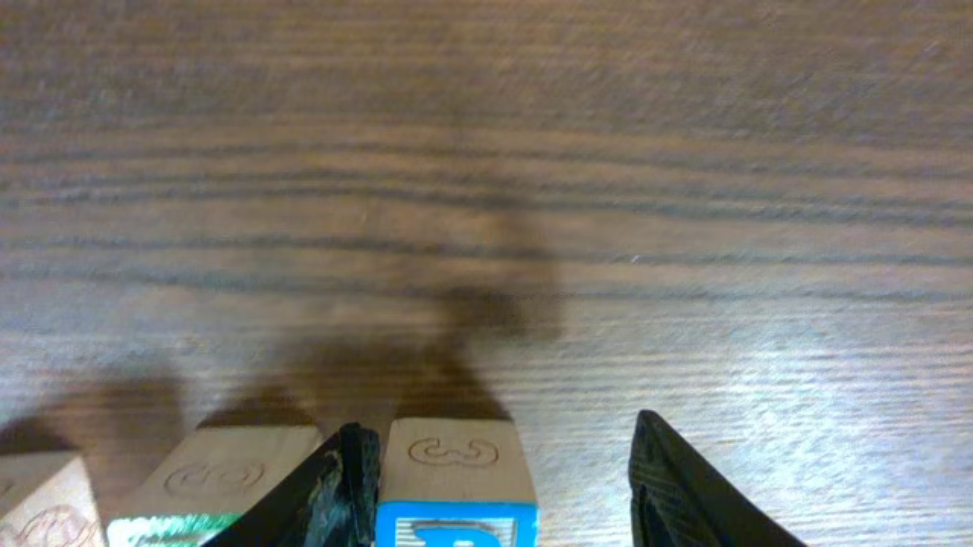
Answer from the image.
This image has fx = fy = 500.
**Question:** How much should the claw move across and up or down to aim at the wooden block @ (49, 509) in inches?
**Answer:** left by 3.6 inches; down by 0.7 inches

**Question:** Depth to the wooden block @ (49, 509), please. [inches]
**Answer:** 4.0 inches

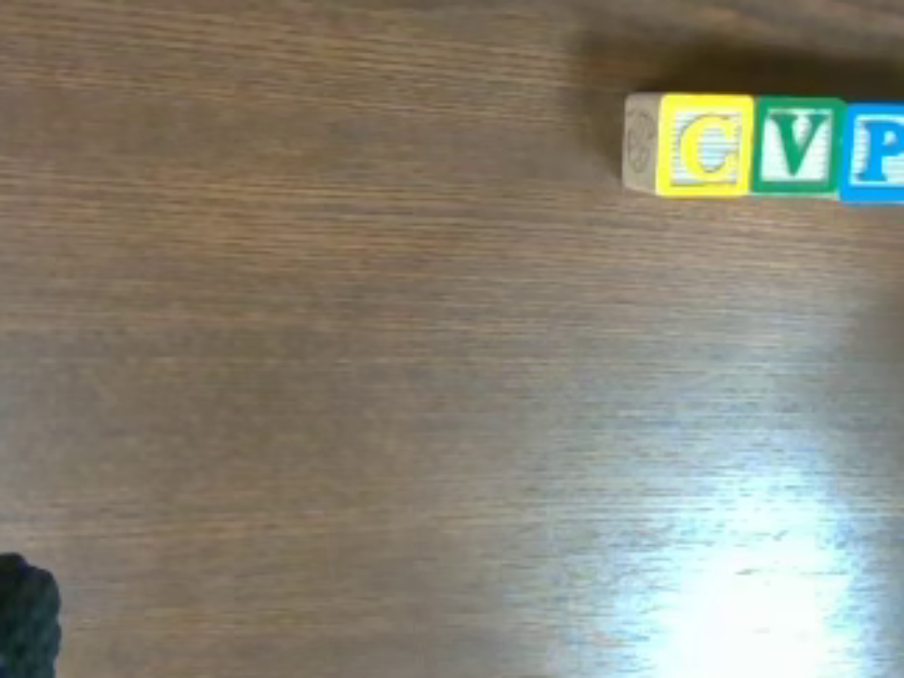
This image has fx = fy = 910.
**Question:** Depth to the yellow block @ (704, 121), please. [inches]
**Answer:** 10.5 inches

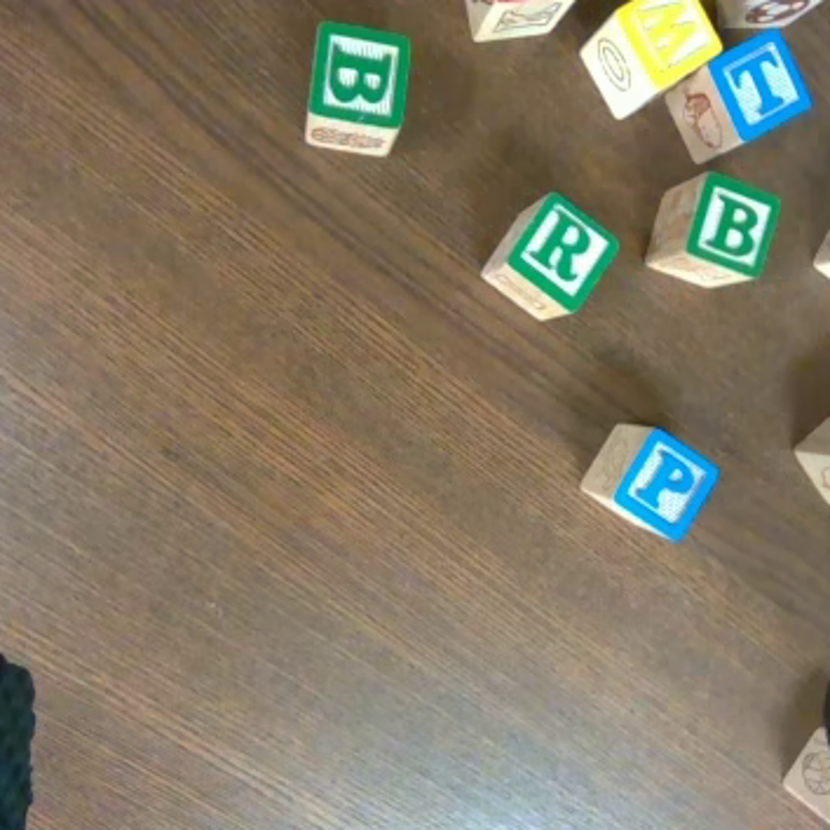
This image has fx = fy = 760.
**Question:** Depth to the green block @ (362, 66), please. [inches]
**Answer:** 9.5 inches

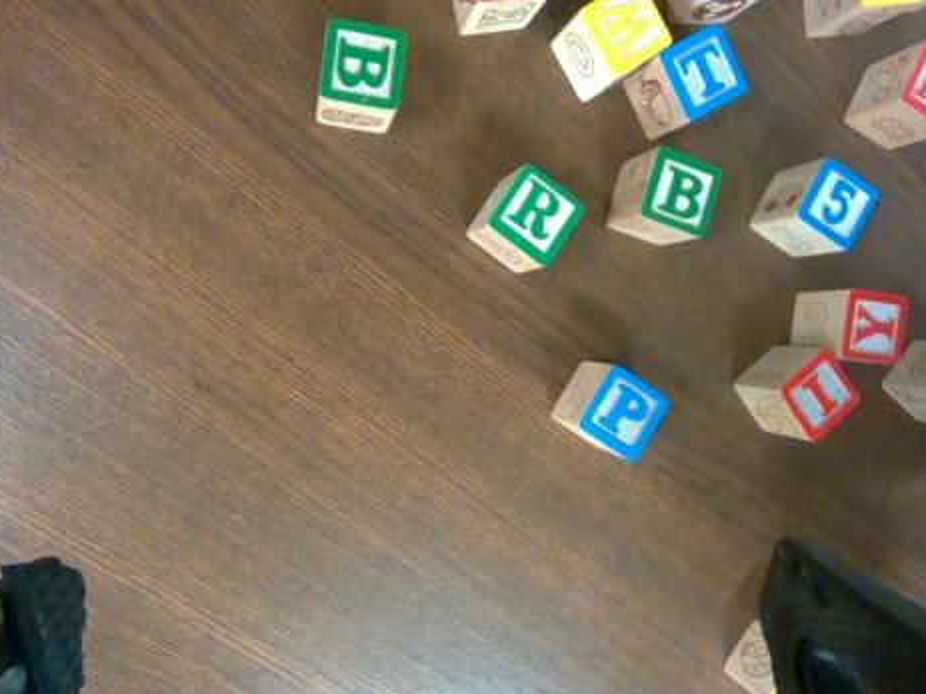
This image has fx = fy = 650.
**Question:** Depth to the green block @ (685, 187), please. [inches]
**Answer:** 10.4 inches

